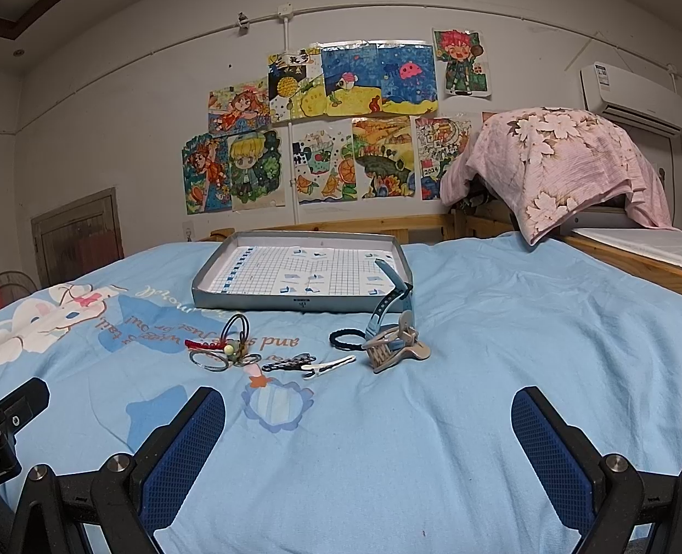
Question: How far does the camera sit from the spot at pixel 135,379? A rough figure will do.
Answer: 29 cm

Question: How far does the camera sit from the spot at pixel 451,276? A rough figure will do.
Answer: 57 cm

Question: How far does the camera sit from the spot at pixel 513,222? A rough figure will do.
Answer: 83 cm

